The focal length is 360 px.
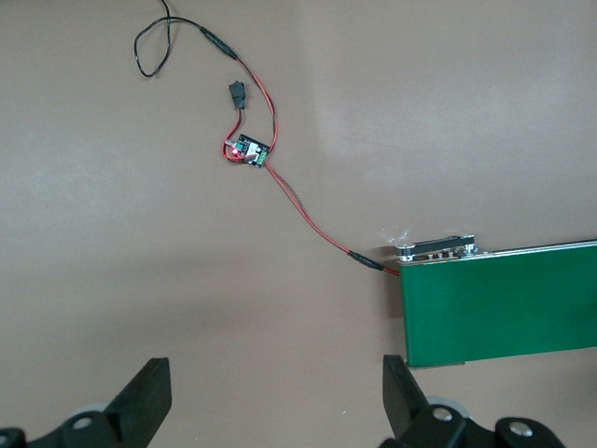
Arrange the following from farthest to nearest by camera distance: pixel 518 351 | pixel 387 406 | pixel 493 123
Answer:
pixel 493 123 > pixel 518 351 > pixel 387 406

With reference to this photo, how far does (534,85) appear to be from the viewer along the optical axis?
1.784 ft

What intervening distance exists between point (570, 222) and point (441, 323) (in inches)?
10.78

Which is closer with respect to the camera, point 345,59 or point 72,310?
point 345,59

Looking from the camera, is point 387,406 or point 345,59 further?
point 345,59

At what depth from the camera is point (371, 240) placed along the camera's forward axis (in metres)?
0.57

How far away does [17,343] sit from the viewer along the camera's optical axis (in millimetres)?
581

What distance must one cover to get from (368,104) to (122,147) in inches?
15.03

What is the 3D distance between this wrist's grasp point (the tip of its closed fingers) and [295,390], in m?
0.47

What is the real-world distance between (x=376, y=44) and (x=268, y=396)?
57.9 centimetres

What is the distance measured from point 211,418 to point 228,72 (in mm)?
554

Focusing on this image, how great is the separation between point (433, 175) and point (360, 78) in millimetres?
184

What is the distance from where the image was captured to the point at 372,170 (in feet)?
1.83

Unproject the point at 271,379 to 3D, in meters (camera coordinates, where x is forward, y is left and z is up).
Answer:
(0.590, 0.048, -0.248)

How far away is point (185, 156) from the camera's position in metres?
0.55

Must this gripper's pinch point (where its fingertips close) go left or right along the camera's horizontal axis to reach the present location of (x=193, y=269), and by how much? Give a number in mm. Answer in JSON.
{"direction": "left", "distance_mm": 160}

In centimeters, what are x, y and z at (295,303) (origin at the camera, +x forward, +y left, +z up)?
(57.7, 1.0, -12.1)

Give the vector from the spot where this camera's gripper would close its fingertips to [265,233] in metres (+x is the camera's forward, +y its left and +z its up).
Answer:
(0.402, 0.046, 0.053)

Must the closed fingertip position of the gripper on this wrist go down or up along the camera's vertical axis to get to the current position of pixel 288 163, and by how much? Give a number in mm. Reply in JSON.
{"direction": "up", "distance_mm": 161}

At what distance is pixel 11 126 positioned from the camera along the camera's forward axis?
54.6 centimetres

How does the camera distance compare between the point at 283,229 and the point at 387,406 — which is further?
the point at 283,229

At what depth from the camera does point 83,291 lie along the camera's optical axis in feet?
1.88

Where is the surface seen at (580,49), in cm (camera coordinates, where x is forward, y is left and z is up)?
(53.9, -41.8, 26.7)

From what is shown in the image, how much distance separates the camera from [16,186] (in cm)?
55.5

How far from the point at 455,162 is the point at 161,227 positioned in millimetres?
467

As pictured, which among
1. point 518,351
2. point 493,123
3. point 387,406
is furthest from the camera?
point 493,123

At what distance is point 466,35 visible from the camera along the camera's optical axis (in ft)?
1.76
